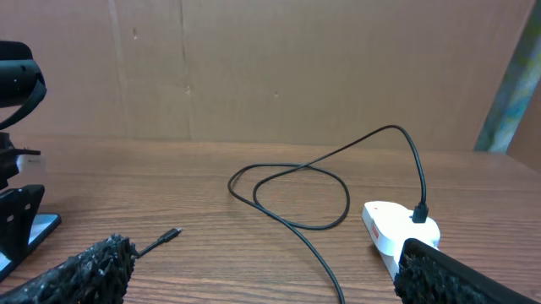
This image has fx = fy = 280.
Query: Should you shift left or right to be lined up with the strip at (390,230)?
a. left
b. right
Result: b
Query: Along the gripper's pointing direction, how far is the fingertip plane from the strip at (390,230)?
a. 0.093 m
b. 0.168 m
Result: b
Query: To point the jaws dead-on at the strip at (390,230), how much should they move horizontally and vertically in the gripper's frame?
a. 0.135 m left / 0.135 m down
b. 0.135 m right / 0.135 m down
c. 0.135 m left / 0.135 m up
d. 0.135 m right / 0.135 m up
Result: b
